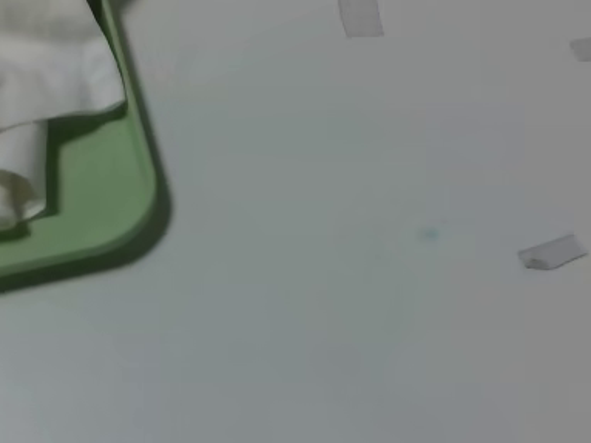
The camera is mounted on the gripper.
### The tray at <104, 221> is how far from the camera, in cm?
40.7

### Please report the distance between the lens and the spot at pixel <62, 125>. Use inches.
17.1

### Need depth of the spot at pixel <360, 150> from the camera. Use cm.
44.2

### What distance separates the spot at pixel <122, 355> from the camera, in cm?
38.0

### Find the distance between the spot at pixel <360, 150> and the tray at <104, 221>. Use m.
0.124

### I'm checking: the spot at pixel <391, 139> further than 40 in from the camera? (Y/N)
N.

